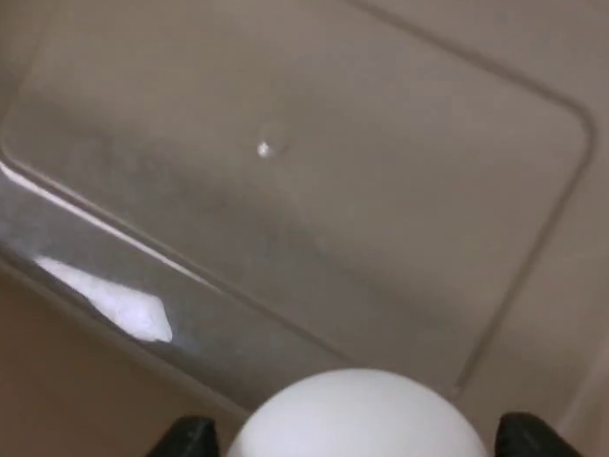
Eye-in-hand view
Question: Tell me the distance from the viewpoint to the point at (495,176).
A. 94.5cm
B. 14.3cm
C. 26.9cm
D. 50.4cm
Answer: C

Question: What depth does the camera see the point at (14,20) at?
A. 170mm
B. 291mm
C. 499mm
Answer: B

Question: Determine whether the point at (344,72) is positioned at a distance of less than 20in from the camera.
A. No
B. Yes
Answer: B

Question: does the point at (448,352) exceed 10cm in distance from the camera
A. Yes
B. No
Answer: A

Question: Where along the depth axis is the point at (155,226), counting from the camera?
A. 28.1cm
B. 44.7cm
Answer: A

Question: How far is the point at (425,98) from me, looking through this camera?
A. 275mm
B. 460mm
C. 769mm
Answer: A

